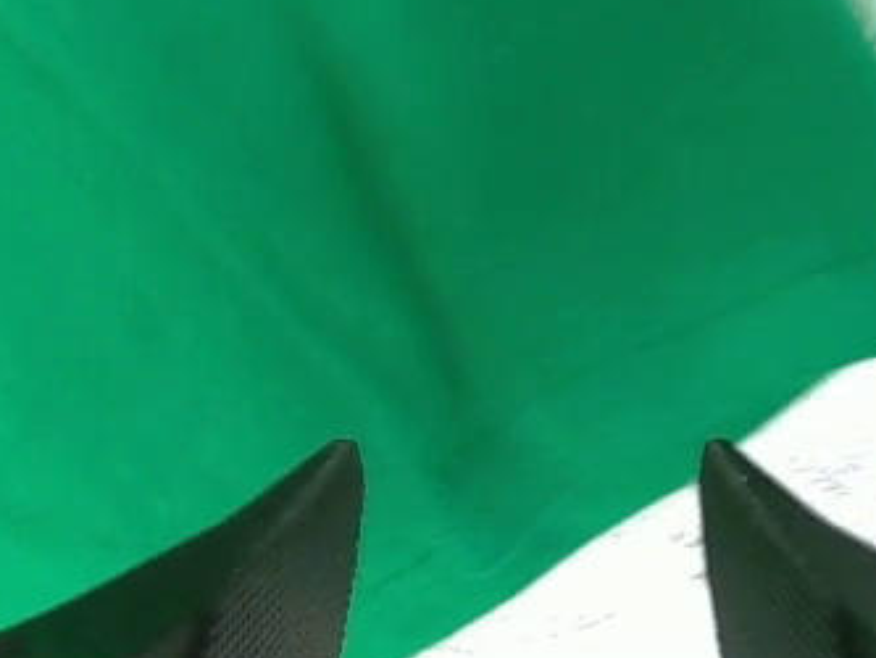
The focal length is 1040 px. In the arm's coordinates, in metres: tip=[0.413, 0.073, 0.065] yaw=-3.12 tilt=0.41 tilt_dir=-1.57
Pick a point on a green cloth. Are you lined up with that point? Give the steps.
Green cloth: at (224, 77)
Going straight down, the gripper lands at: (528, 313)
Offset right in the picture ~ -0.051 m
Offset up in the picture ~ 0.044 m
Picture right, in the arm's axes = (cos(yaw), sin(yaw)) = (cos(-3.12), sin(-3.12)) = (-1.000, -0.022)
Picture up, in the arm's axes = (-sin(yaw), cos(yaw)) = (0.022, -1.000)
Move = offset right * picture right + offset up * picture up = -0.051 * (-1.000, -0.022) + 0.044 * (0.022, -1.000) = (0.052, -0.043) m
Goal = tip + move = (0.413, 0.073) + (0.052, -0.043) = (0.465, 0.030) m
Distance to move = sqrt(0.052**2 + (-0.043)**2) = 0.067 m
Lined up (within 0.02 m)? 0.067 >= 0.02, so no
